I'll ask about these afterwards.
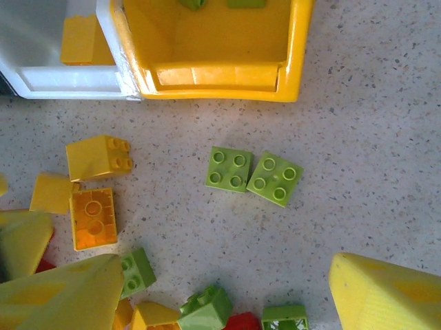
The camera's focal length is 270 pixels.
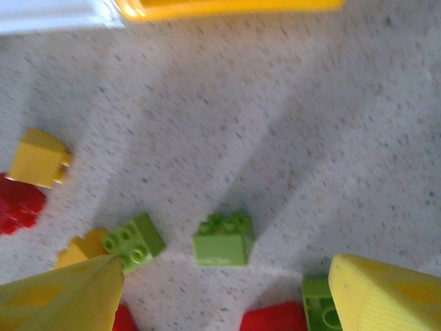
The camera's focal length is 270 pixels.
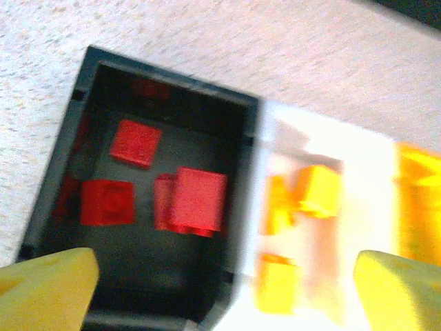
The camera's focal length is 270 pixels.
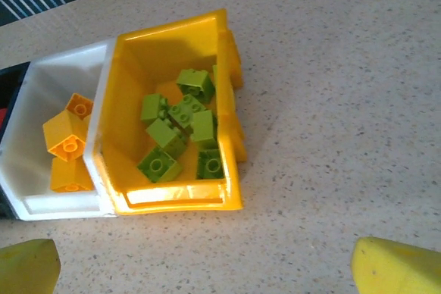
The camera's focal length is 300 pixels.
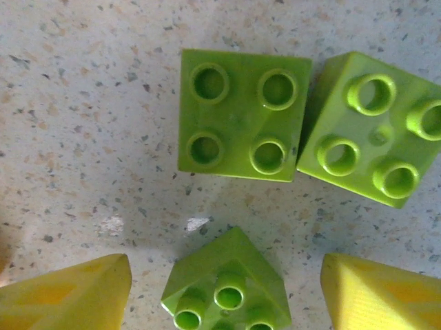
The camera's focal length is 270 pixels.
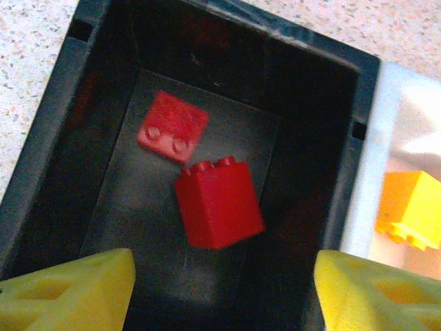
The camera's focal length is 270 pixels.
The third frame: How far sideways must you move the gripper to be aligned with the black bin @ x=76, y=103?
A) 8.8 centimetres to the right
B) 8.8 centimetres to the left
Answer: B
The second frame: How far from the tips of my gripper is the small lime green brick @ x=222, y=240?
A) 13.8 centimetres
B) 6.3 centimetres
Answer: B
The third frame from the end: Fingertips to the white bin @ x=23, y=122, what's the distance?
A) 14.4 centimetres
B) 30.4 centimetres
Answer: B
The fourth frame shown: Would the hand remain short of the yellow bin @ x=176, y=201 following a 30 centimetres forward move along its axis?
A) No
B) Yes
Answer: A
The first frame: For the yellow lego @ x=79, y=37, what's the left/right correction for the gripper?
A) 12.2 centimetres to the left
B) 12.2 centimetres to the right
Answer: A
